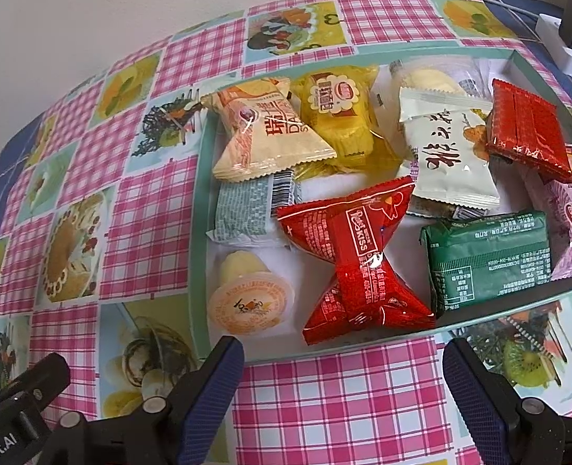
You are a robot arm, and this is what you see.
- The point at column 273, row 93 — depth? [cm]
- It's 19.3 cm away.
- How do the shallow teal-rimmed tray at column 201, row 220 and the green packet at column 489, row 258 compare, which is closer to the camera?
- The green packet.
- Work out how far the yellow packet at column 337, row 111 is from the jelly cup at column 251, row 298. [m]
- Roughly 0.126 m.
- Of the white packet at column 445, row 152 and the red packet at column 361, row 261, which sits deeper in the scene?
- Farther: the white packet
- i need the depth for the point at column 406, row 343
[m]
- Close to 0.164 m.
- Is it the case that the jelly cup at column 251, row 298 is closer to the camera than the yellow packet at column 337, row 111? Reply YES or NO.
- YES.
